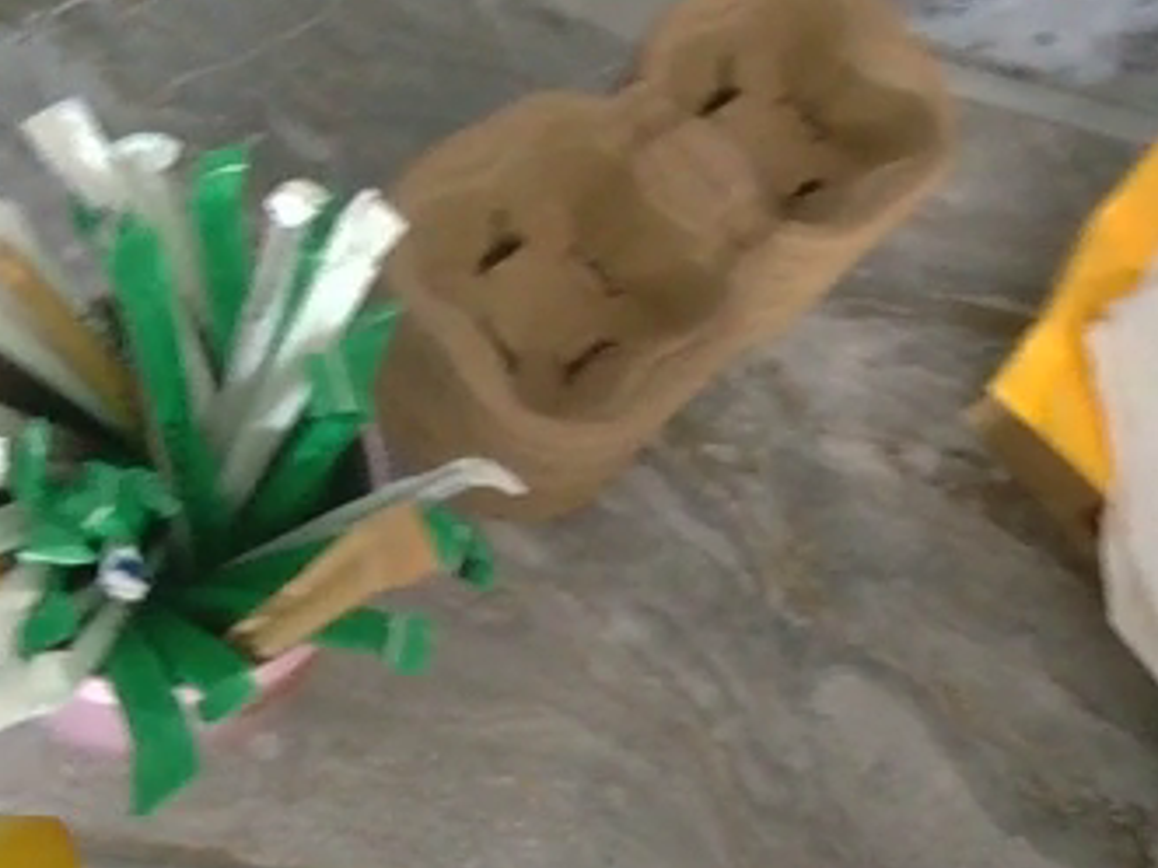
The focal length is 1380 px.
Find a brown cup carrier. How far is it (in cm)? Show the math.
Location: (599, 246)
Edges: (528, 95), (749, 348)
Size in pixels = √((749 - 528)² + (348 - 95)²) = 336 px
Physical size ≈ 10.6 cm
Depth = focal length × physical size / size in pixels = 1380 × 10.6 / 336 = 43.5 cm
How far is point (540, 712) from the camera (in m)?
0.50
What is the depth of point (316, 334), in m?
0.33
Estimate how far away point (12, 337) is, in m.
0.30
